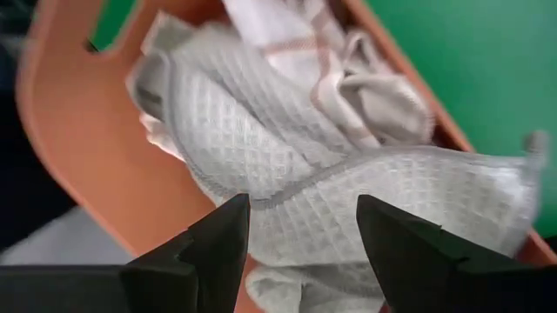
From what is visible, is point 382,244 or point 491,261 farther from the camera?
point 382,244

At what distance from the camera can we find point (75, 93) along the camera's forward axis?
5.96 inches

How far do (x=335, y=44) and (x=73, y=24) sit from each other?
0.12 meters

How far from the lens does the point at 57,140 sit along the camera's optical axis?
0.477 feet

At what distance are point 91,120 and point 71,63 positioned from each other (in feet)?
0.11

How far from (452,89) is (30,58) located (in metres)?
0.23

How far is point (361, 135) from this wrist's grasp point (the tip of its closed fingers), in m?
0.06

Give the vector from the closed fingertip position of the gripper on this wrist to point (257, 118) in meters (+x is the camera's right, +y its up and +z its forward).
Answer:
(-0.025, 0.041, 0.048)

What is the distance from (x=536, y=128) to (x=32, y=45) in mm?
282

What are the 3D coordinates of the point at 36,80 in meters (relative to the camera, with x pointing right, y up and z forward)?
(-0.116, 0.038, 0.132)

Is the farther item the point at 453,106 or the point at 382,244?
the point at 453,106

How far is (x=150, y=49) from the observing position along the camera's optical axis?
6.26 inches

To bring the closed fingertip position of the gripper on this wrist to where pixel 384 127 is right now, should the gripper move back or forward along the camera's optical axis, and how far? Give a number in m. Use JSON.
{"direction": "forward", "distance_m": 0.042}

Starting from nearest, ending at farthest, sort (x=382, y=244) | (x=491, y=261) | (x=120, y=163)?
(x=491, y=261) < (x=382, y=244) < (x=120, y=163)

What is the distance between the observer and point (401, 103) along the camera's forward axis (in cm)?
13.8

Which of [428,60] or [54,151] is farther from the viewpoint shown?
[428,60]

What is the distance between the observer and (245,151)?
0.16 meters

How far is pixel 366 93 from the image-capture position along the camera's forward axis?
0.479ft

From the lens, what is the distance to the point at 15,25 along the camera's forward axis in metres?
0.24

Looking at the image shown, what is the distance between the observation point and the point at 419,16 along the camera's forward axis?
17.5cm

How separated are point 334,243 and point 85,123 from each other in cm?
15.7

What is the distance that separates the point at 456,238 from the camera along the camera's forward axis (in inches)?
2.79

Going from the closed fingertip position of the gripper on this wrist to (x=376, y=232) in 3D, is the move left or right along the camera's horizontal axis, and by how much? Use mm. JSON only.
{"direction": "right", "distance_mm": 21}

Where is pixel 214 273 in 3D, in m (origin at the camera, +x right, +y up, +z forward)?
(-0.016, -0.027, 0.067)

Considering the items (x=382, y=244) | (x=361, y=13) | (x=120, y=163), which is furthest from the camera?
(x=120, y=163)

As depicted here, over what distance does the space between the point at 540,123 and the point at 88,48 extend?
0.27 meters

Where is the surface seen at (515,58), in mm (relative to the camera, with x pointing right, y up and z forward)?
(140, 61, 168)
